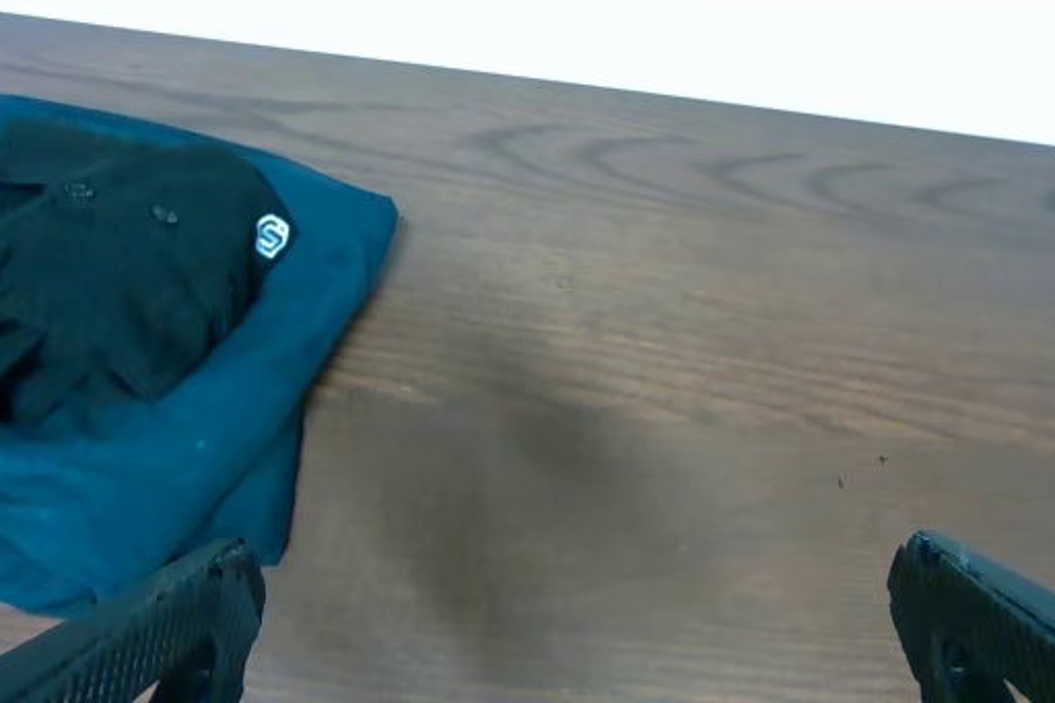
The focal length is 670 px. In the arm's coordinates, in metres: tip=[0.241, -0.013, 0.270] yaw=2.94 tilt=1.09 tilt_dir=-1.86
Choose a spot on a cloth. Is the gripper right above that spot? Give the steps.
Cloth: pixel (69, 499)
Spot straight below the gripper: below the picture
Offset right in the picture: about -0.183 m
Offset up in the picture: about 0.077 m
Picture right, in the arm's axes = (cos(yaw), sin(yaw)) = (cos(2.94), sin(2.94)) = (-0.980, 0.200)
Picture up, in the arm's axes = (-sin(yaw), cos(yaw)) = (-0.200, -0.980)
Move = offset right * picture right + offset up * picture up = -0.183 * (-0.980, 0.200) + 0.077 * (-0.200, -0.980) = (0.164, -0.112) m
Target = tip + move = (0.241, -0.013) + (0.164, -0.112) = (0.405, -0.125) m
Distance to move = sqrt(0.164^2 + (-0.112)^2) = 0.199 m
Lined up (within 0.02 m)? 0.199 >= 0.02, so no
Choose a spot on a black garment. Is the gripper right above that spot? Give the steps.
Black garment: pixel (110, 240)
Spot straight below the gripper: below the picture
Offset right in the picture: about -0.194 m
Offset up in the picture: about 0.185 m
Picture right, in the arm's axes = (cos(yaw), sin(yaw)) = (cos(2.94), sin(2.94)) = (-0.980, 0.200)
Picture up, in the arm's axes = (-sin(yaw), cos(yaw)) = (-0.200, -0.980)
Move = offset right * picture right + offset up * picture up = -0.194 * (-0.980, 0.200) + 0.185 * (-0.200, -0.980) = (0.153, -0.220) m
Target = tip + move = (0.241, -0.013) + (0.153, -0.220) = (0.394, -0.233) m
Distance to move = sqrt(0.153^2 + (-0.220)^2) = 0.268 m
Lined up (within 0.02 m)? 0.268 >= 0.02, so no
